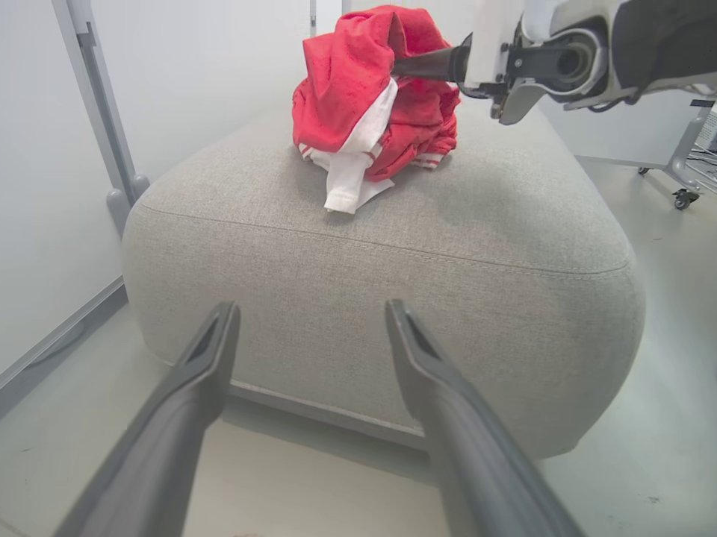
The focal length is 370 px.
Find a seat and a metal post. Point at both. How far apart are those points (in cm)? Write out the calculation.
Seat: pixel (364, 297), depth ≈ 33.0 cm
Metal post: pixel (101, 112), depth ≈ 62.1 cm
Difference across the image ≈ 50.1 cm
Depth difference = 62.1 − 33.0 = 29.1 cm
Total distance = √(difference across the image² + depth difference²) = √(50.1² + 29.1²) = 57.9 cm
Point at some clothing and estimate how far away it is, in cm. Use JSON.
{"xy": [364, 82], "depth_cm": 29.0}
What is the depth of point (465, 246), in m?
0.310
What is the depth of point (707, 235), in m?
0.956
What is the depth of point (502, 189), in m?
0.350
